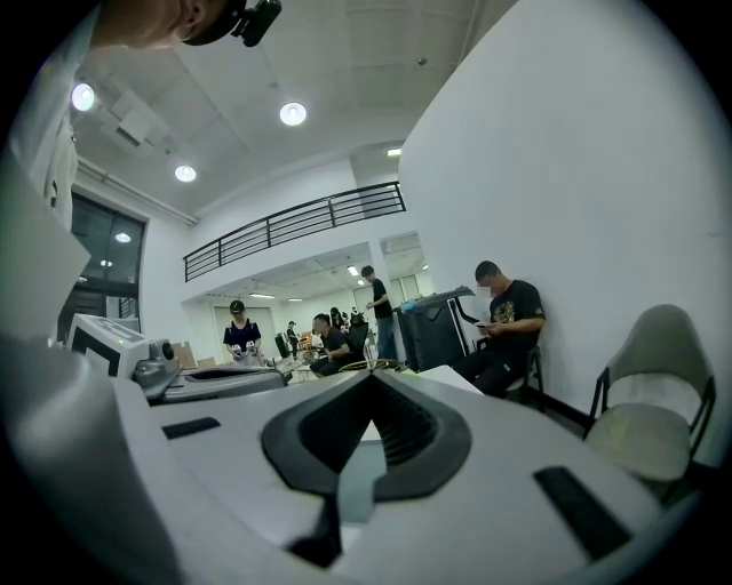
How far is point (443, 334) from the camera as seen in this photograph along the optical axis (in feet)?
4.660

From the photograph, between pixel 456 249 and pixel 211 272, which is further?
pixel 211 272

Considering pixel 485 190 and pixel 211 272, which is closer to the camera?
pixel 485 190

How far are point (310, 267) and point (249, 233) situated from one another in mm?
1669

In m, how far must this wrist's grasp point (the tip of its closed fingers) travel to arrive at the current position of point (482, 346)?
1.520

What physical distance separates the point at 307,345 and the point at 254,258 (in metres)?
3.525

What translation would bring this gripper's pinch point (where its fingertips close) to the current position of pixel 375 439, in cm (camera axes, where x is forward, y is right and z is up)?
(29.0, 2.6, -36.2)

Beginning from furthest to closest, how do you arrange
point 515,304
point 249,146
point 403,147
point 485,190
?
point 249,146 > point 403,147 > point 485,190 > point 515,304

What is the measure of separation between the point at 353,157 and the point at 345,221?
101.14 inches

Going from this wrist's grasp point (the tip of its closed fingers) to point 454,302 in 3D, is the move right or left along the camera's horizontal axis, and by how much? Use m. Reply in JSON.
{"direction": "right", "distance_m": 0.763}

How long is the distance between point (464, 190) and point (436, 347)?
1510mm

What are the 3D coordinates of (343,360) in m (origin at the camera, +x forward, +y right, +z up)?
(2.033, -0.311, -0.857)

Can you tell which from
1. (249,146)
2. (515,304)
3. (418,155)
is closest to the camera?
(515,304)

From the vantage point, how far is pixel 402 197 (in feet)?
11.173

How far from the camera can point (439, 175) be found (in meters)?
1.741

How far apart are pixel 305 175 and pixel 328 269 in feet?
8.038

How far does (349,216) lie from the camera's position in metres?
3.426

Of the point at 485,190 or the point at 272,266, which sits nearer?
the point at 485,190

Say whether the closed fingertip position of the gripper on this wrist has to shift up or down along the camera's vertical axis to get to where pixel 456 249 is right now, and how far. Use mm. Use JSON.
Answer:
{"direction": "up", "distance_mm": 541}

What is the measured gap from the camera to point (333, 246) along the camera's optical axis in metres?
3.226

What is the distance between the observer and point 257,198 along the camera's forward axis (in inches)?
144.03

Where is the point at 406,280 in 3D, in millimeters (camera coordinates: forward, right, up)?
(7324, 1612, 447)

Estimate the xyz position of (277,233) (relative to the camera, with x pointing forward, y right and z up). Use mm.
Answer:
(3447, -2011, 1259)

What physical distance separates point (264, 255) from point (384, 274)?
2540 millimetres

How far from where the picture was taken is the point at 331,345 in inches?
79.28

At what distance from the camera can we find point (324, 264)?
4.074 metres

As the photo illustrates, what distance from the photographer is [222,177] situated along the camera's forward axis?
10.950ft
